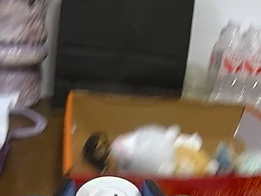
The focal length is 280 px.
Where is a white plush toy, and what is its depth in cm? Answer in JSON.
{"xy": [145, 150], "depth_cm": 25.0}
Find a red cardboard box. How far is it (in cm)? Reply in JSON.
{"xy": [223, 191], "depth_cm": 26.3}
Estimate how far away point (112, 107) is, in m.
0.459
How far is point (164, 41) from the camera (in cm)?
51.6
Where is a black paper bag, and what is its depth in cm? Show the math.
Location: (127, 23)
Opposite edges: (57, 26), (190, 42)
Apparent size = √((190 - 57)² + (42 - 26)²) = 134 px
True size ≈ 25.4 cm
Distance from the camera = focal length · true size / apparent size = 280 · 25.4 / 134 = 53.1 cm
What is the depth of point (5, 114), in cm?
31.5
